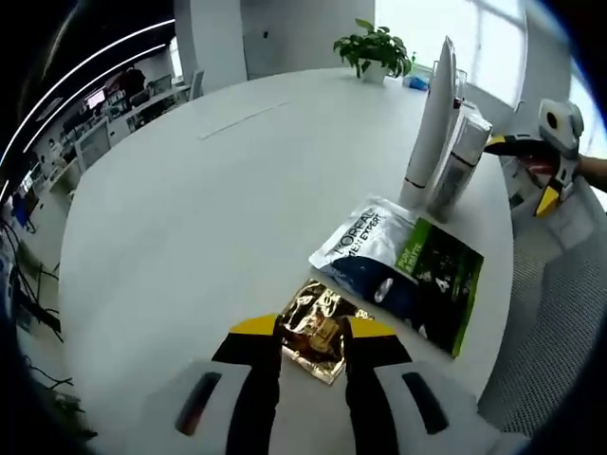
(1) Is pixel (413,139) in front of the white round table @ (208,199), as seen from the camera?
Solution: no
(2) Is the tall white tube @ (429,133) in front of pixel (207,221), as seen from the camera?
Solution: yes
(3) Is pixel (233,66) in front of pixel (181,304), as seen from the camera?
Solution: no
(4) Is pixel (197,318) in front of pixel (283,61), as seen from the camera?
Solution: yes
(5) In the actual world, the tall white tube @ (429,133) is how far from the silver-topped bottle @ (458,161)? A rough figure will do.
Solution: 4cm
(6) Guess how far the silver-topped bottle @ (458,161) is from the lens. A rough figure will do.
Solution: 14cm
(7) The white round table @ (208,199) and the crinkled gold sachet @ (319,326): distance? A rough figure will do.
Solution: 20cm
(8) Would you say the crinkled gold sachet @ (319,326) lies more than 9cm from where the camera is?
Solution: yes
